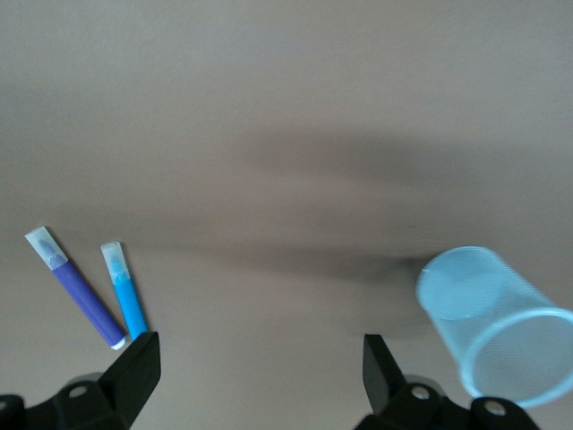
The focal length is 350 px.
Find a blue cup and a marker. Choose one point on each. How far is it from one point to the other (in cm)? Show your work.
Blue cup: at (532, 353), depth ≈ 27.6 cm
Marker: at (40, 239), depth ≈ 29.1 cm
Difference across the image ≈ 41.7 cm
Depth difference = 29.1 - 27.6 = 1.5 cm
Distance = √(difference across the image² + depth difference²) = √(41.7² + 1.5²) = 41.7 cm
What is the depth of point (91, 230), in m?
0.298
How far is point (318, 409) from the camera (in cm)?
38.5
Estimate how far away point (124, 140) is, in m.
0.270
